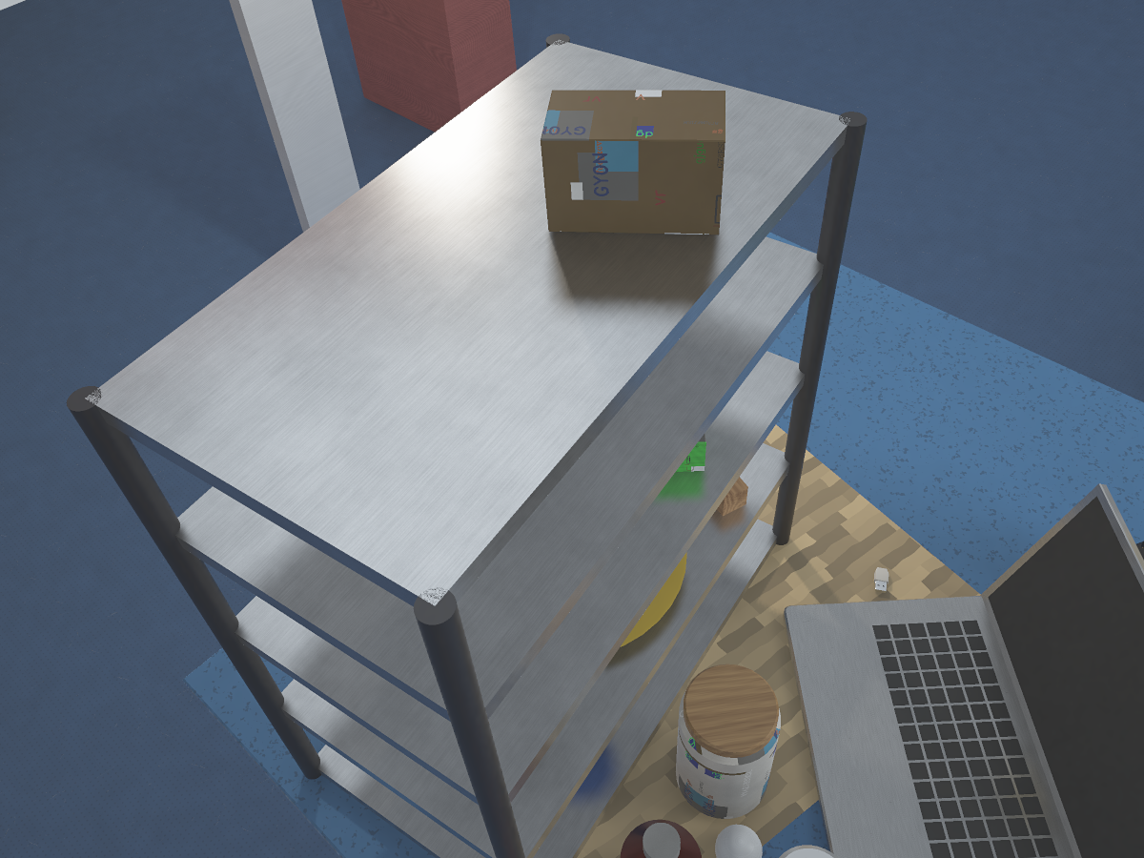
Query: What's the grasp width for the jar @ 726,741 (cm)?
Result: About 8.4 cm
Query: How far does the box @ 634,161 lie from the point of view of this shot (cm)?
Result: About 62.3 cm
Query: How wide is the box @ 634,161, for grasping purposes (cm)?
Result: About 11.5 cm
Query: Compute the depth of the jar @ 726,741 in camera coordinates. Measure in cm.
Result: About 83.3 cm
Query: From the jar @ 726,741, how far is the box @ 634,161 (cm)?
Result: About 49.2 cm
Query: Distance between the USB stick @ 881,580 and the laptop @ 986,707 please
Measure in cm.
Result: About 17.3 cm
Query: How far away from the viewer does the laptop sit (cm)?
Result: About 98.3 cm
